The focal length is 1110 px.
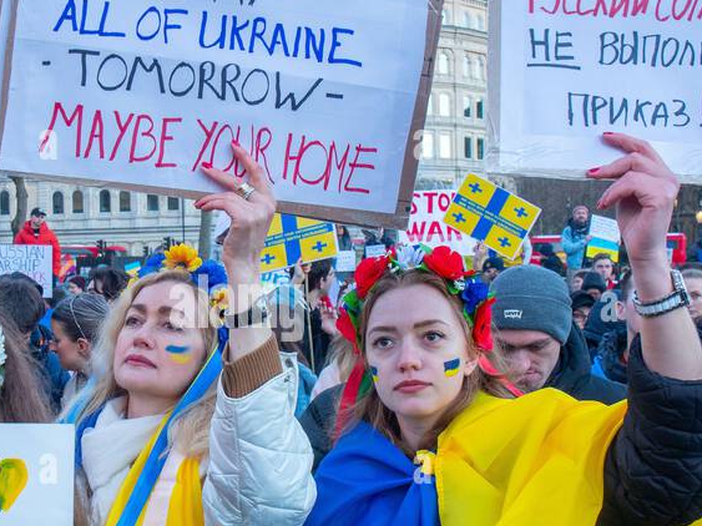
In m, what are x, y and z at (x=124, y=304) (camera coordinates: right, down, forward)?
(-0.65, 0.12, 3.16)

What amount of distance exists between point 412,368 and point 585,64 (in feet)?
4.70

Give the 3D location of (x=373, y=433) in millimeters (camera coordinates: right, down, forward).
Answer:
(56, 435, 2830)

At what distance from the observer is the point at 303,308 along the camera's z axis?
9.11 meters

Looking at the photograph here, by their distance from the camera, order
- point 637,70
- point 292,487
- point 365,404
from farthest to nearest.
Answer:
point 637,70 > point 365,404 > point 292,487

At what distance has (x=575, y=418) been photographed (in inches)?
103

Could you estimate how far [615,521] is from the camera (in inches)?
99.5

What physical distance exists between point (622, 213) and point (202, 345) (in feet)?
3.78

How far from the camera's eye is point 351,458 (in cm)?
279

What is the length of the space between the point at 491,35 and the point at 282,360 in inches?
62.4

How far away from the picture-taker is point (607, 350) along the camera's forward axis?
7.24 meters

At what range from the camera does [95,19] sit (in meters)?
3.07

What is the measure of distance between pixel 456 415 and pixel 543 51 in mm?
1431

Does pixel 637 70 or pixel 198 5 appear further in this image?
pixel 637 70

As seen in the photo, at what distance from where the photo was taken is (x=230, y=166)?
3100 mm

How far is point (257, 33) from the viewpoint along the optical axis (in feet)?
10.4

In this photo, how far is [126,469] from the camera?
285cm

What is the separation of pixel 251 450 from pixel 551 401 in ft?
2.49

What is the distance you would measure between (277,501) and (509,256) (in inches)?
254

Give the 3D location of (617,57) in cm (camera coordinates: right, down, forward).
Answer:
(84, -64, 372)

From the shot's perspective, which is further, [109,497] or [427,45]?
[427,45]

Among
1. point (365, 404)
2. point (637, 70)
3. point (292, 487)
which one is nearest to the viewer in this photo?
point (292, 487)

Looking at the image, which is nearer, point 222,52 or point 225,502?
point 225,502
